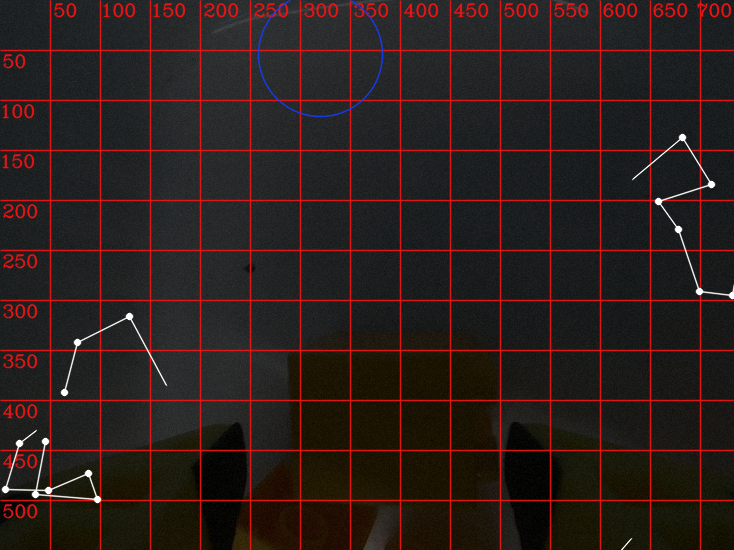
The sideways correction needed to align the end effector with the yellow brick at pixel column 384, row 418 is 2 millimeters to the right.
